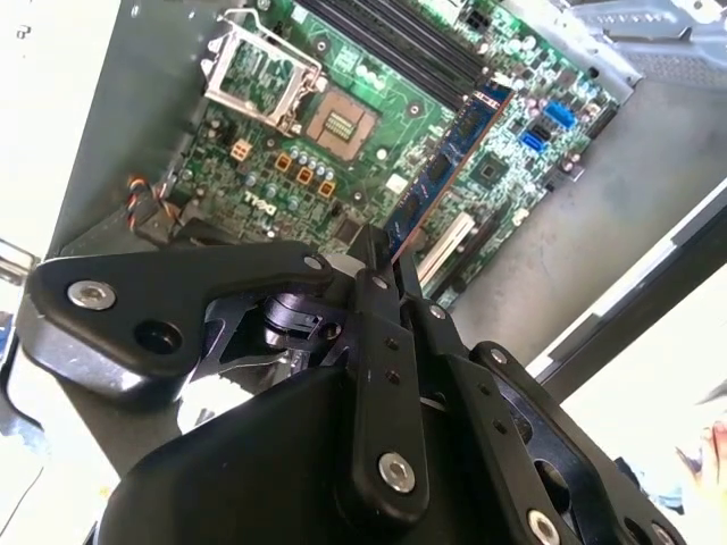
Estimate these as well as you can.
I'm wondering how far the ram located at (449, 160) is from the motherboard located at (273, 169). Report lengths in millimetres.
220 millimetres
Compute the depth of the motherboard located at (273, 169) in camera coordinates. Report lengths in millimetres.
337 millimetres
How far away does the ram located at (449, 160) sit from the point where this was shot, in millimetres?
143 millimetres
